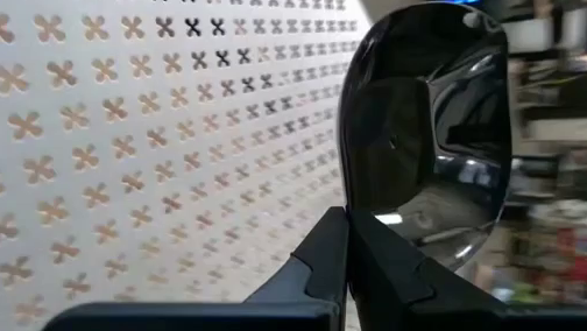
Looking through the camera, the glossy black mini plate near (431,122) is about 5.5 in away.
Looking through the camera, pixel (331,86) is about 7.6 in away.
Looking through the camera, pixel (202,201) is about 5.3 in away.
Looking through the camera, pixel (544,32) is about 122.6 in away.
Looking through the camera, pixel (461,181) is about 5.6 in away.
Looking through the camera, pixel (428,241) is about 5.2 in away.
